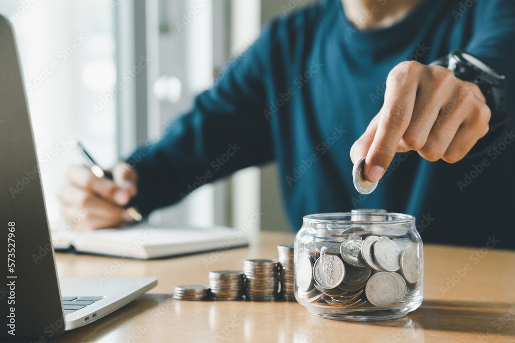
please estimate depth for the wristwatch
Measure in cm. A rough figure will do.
61 centimetres
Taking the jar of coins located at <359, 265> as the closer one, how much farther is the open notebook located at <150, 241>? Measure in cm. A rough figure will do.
25 centimetres
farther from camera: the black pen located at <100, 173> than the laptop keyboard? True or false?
true
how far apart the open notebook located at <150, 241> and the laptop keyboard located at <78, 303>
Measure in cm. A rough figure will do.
23 centimetres
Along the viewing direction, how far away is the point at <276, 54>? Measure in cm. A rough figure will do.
107 centimetres
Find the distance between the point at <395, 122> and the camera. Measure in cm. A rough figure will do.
52 centimetres
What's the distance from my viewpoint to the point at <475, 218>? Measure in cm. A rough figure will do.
90 centimetres
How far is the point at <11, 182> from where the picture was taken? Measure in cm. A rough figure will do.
45 centimetres
